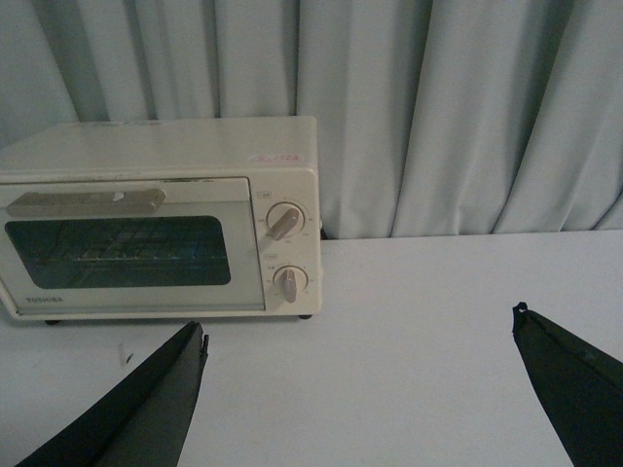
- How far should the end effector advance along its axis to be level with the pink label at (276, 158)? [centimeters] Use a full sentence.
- The gripper's remaining advance to be level with the pink label at (276, 158) is 28.9 centimeters.
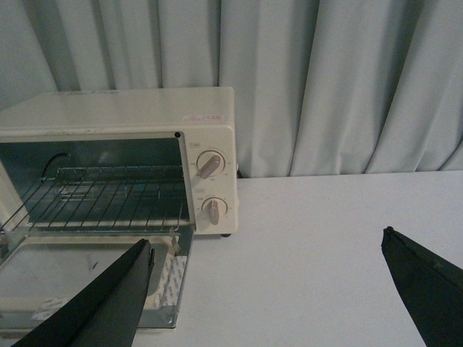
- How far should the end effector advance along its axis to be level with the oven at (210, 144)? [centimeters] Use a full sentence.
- The gripper's remaining advance to be level with the oven at (210, 144) is 26.0 centimeters.
